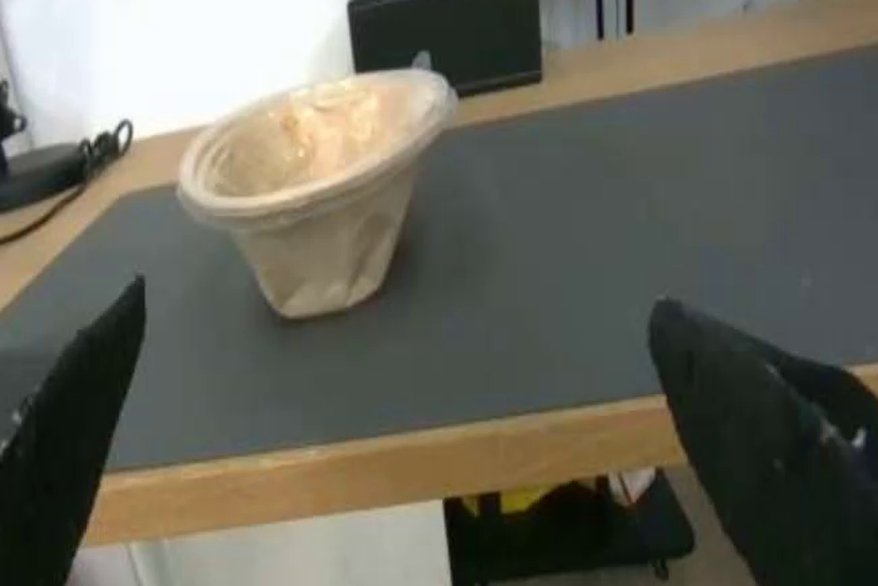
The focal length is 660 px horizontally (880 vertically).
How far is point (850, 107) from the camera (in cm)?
44.7
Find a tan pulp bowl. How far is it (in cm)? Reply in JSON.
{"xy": [318, 185], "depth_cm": 28.6}
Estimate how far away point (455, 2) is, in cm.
67.6
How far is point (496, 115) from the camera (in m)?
0.61
